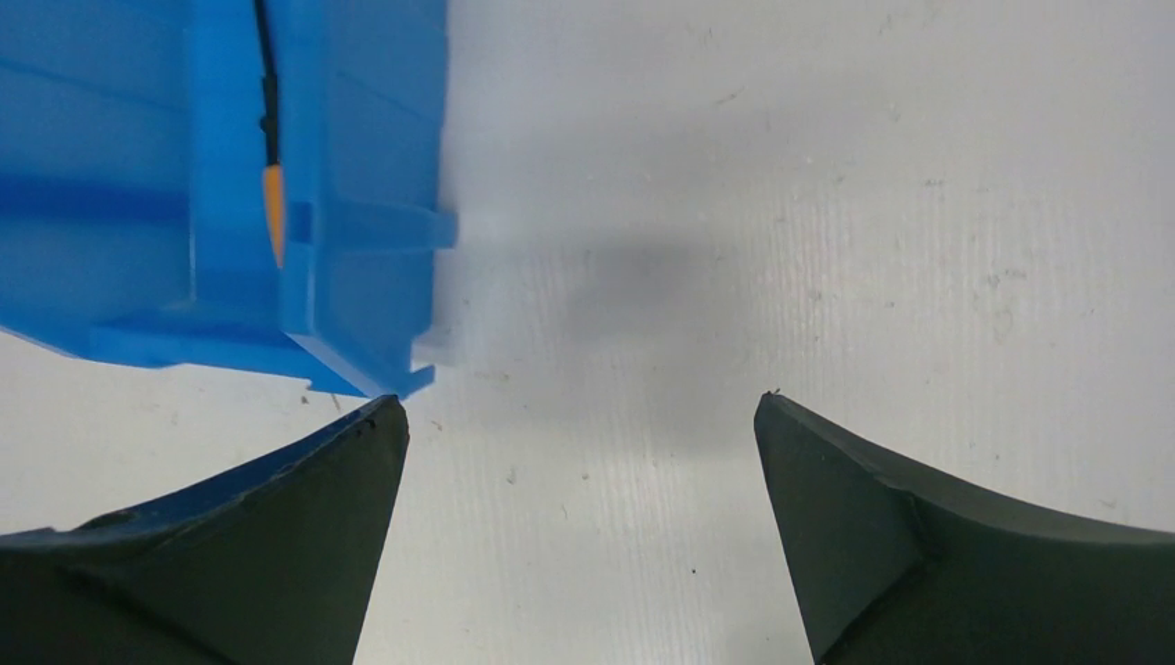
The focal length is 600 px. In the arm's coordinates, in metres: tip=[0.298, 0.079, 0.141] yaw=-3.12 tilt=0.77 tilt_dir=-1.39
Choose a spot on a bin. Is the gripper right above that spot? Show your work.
Bin: pixel (125, 208)
Spot straight below the gripper: (628, 344)
Offset right in the picture ≈ -0.212 m
Offset up in the picture ≈ 0.061 m
Picture right, in the arm's axes = (cos(yaw), sin(yaw)) = (cos(-3.12), sin(-3.12)) = (-1.000, -0.022)
Picture up, in the arm's axes = (-sin(yaw), cos(yaw)) = (0.022, -1.000)
Move = offset right × picture right + offset up × picture up = -0.212 × (-1.000, -0.022) + 0.061 × (0.022, -1.000) = (0.213, -0.056) m
Goal = tip + move = (0.298, 0.079) + (0.213, -0.056) = (0.511, 0.023) m
Length of the move = √(0.213² + (-0.056)²) = 0.220 m
Lined up (within 0.02 m)? 0.220 ≥ 0.02, so no
